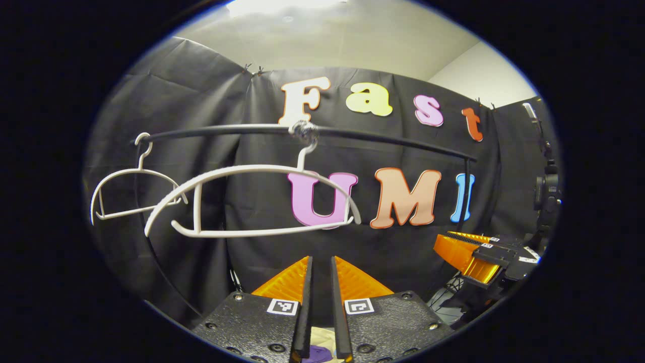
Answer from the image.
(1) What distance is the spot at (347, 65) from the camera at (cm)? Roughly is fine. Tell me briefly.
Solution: Relative to the camera, the spot at (347, 65) sits at a depth of 77 cm.
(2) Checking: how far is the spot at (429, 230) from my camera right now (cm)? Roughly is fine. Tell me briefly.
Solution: Seen from the camera, the spot at (429, 230) lies at a depth of 63 cm.
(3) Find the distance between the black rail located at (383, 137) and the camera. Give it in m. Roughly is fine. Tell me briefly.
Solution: The z-distance from the camera to the black rail located at (383, 137) is 0.24 m.
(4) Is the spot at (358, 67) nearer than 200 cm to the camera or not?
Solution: Yes.
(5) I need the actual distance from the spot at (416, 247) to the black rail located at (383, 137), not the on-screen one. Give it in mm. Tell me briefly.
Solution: Going straight from the spot at (416, 247) to the black rail located at (383, 137) covers 690 mm.
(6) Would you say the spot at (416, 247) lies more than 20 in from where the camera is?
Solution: Yes.
